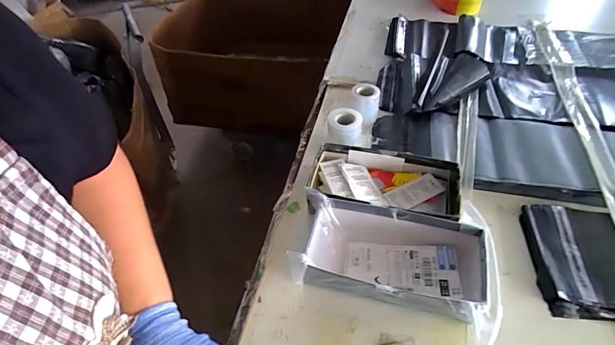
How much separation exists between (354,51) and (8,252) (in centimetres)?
80.2

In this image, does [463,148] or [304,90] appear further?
[304,90]

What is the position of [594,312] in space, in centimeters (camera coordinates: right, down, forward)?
(34.5, 16.8, 43.2)

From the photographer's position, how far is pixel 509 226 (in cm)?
53.2

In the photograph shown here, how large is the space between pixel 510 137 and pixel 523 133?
24 mm

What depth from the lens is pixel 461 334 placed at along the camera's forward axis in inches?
16.83

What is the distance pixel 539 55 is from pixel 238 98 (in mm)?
1049

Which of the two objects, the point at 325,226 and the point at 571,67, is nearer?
the point at 325,226

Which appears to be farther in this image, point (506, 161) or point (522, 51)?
point (522, 51)

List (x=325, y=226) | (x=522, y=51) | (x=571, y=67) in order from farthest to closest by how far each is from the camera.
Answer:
(x=522, y=51), (x=571, y=67), (x=325, y=226)

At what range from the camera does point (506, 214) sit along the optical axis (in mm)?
546

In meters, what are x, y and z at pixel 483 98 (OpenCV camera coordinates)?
(0.327, -0.137, 0.671)

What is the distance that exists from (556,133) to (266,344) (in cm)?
55.8

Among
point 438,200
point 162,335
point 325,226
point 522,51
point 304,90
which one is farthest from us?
point 304,90

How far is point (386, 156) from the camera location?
57.1 cm

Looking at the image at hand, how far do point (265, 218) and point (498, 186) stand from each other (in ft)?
4.30

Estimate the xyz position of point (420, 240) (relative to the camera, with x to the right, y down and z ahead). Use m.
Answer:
(0.156, 0.094, 0.500)

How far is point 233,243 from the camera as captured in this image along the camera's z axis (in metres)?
1.76

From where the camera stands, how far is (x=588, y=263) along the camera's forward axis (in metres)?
0.47

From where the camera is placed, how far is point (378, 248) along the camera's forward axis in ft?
1.67

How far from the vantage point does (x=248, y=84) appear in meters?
1.42

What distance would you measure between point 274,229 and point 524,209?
1.238ft

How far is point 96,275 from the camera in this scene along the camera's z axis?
0.774 ft
